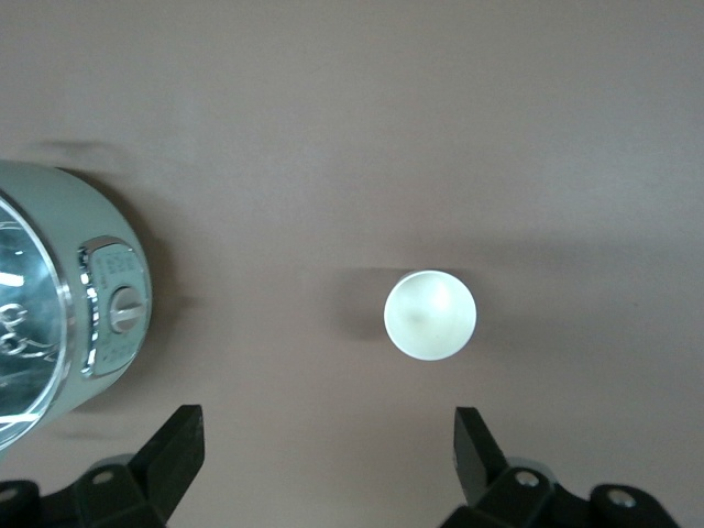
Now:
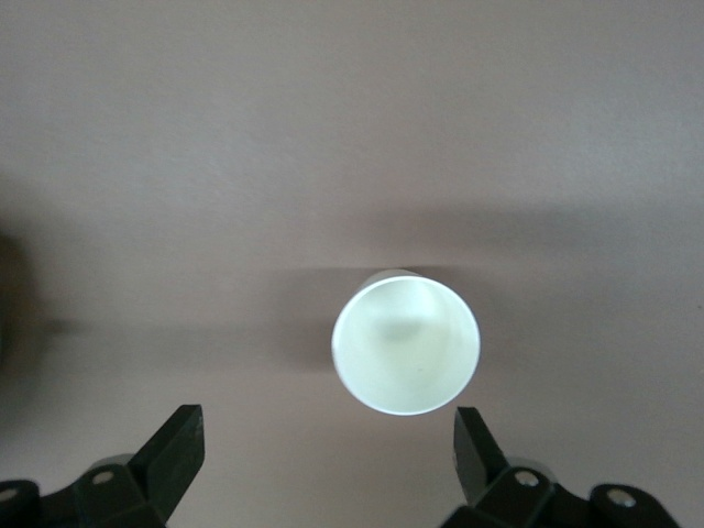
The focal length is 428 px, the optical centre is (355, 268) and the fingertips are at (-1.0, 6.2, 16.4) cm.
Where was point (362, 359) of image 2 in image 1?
[398, 329]
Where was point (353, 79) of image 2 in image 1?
[398, 142]
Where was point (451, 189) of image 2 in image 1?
[462, 217]
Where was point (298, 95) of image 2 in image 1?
[361, 151]
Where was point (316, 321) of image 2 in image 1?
[366, 304]
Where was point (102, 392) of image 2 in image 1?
[214, 350]
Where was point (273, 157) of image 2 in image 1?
[341, 192]
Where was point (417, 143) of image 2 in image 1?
[440, 185]
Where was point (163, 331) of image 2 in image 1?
[259, 308]
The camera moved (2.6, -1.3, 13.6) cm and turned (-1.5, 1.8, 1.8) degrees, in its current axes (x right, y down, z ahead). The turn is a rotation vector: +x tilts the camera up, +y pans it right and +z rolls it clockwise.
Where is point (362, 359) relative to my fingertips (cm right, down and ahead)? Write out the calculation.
In image 1: (398, 329)
Lens distortion: small
Without the rotation = (398, 329) rotated by (1.5, -1.8, -1.8) degrees = (386, 316)
Disparity in y = 316 - 359 = -43 px
Pixels from centre = 316 - 268 = 48 px
Depth = (focal length · move down - pixels from centre · move ahead) / disparity = (428 · (-1.3) - 48 · 13.6) / (-43) = (-556.4 - 652.8) / (-43) = -1209.2 / (-43) = 28.1 cm
Right of the camera = (x - centre x) · depth / focal length = (362 - 355) · 28.1 / 428 = 0.5 cm
Down from the camera = (y - centre y) · depth / focal length = (359 - 268) · 28.1 / 428 = 6.0 cm
From the fingertips = (right, down, depth) - fingertips = (0.5, 6.0, 28.1) - (-1.0, 6.2, 16.4) = (1.5, -0.2, 11.7) cm
Between the fingers? no
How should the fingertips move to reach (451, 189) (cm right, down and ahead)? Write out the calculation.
In image 1: (462, 217)
Lens distortion: small, but the parallax is too slight for a reliable depth
Estimated depth ≈ 29.1 cm
Right of the camera = (x - centre x) · depth / focal length = (451 - 355) · 29.1 / 428 = 6.5 cm
Down from the camera = (y - centre y) · depth / focal length = (189 - 268) · 29.1 / 428 = -5.4 cm
From the fingertips = (right, down, depth) - fingertips = (6.5, -5.4, 29.1) - (-1.0, 6.2, 16.4) = (7.5, -11.6, 12.7) cm
Between the fingers? no
